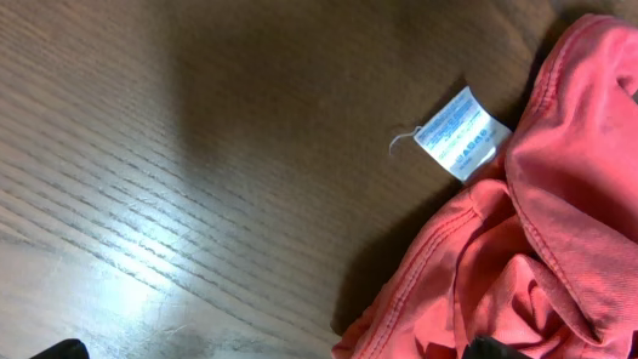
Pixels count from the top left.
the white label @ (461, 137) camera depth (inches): 7
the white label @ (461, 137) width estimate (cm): 3
